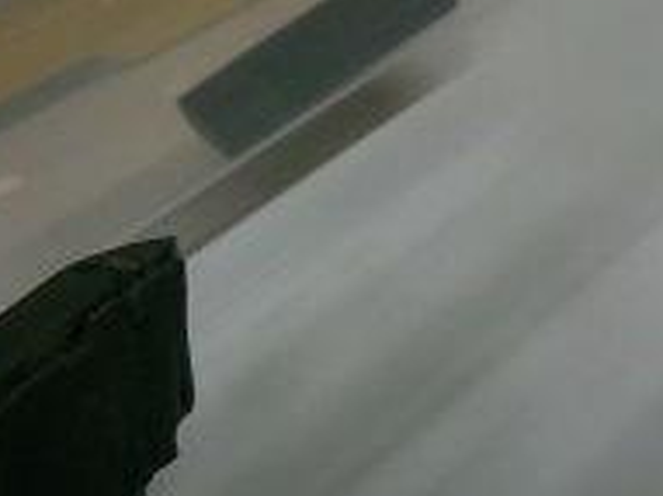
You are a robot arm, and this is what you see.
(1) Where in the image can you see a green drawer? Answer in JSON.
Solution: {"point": null}
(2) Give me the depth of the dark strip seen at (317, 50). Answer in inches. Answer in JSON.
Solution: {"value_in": 6.1}
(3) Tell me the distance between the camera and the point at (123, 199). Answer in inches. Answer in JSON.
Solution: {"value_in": 7.2}
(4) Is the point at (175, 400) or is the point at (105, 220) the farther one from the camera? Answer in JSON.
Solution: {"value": "point at (105, 220)"}
